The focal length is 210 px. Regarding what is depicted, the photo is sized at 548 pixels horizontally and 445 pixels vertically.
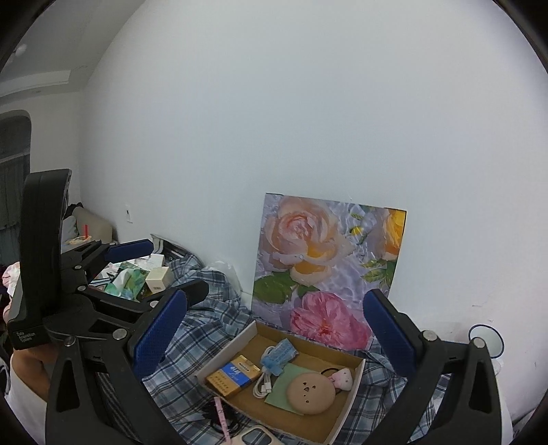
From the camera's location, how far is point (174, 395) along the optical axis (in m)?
0.254

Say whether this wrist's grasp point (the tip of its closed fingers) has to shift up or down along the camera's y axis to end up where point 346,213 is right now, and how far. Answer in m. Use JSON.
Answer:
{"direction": "up", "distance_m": 0.065}

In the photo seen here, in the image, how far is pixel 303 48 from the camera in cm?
34.5

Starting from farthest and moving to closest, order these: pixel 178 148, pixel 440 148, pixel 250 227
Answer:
pixel 178 148, pixel 250 227, pixel 440 148

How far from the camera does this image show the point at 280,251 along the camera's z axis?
45.2cm

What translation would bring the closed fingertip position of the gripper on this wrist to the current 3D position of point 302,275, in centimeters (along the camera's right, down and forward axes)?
(5.9, 5.9, 29.5)

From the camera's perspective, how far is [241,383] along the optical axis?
28.5 centimetres

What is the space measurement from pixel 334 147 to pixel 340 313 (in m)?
0.328

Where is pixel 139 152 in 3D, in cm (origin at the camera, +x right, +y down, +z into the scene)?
(-59.4, -33.7, 75.4)

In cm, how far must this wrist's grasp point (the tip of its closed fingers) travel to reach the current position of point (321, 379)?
28.3

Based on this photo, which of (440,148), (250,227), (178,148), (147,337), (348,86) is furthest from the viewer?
(178,148)

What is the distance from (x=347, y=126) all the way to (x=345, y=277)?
0.291m

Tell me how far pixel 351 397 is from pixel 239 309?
33.6 centimetres

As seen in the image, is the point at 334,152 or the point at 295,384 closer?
the point at 295,384

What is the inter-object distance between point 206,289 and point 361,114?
0.390 metres

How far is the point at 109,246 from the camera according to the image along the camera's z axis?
0.544ft

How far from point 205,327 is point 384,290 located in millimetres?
377

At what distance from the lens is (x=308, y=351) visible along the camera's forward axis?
1.189ft

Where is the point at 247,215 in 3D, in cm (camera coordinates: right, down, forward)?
(-6.5, -3.2, 52.4)

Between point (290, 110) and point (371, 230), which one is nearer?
point (371, 230)

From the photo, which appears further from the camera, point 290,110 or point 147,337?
point 290,110

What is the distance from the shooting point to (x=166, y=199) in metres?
0.698

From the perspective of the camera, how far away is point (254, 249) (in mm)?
538

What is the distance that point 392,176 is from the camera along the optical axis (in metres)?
0.336

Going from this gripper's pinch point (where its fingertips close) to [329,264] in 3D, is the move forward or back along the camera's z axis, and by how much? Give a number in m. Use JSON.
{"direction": "forward", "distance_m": 0.265}

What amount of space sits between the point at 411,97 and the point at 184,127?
2.057ft

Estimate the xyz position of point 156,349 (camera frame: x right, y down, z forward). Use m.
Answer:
(-0.049, 0.051, 0.068)
